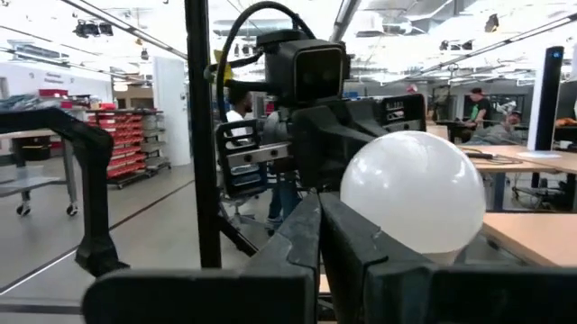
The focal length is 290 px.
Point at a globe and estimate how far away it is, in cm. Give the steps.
Position in the image: (415, 202)
Endpoints: (363, 148), (478, 231)
Span in the image = √((478 - 363)² + (231 - 148)²) = 142 px
Real span ≈ 5.6 cm
Depth = focal length × real span / span in the image = 290 × 5.6 / 142 = 11.4 cm
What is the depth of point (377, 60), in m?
4.765
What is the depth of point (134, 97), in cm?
475.6
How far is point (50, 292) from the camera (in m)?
1.780
